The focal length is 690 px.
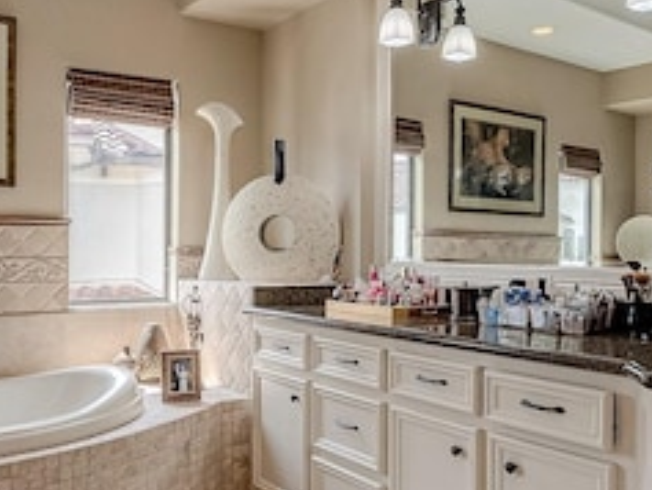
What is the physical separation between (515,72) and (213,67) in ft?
5.75

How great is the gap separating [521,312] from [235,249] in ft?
4.69

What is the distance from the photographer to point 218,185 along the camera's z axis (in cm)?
351

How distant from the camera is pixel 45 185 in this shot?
324 centimetres

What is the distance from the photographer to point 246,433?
2.93 meters

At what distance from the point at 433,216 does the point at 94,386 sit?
165 cm

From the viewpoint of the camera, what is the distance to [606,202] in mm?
2362

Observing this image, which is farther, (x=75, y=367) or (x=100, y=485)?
(x=75, y=367)

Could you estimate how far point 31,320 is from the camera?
10.4ft

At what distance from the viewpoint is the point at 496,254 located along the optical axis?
2699 mm

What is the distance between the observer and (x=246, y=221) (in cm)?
318

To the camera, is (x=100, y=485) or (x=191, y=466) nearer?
(x=100, y=485)

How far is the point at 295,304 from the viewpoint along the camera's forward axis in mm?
3005

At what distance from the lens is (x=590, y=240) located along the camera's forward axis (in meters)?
2.41

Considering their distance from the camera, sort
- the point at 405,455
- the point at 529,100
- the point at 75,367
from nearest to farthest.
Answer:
the point at 405,455 < the point at 529,100 < the point at 75,367

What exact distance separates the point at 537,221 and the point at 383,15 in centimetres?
121

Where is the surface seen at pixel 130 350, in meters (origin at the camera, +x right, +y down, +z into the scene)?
(-0.99, 0.53, 3.35)

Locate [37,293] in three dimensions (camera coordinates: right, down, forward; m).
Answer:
(-1.39, 0.23, 3.19)

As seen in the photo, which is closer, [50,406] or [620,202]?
[620,202]

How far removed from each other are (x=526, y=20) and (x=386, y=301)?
117 centimetres

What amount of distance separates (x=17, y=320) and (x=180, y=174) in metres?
1.10

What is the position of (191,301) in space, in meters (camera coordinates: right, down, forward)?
(-0.70, 0.29, 3.43)

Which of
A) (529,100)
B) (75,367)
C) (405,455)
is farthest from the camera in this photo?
(75,367)
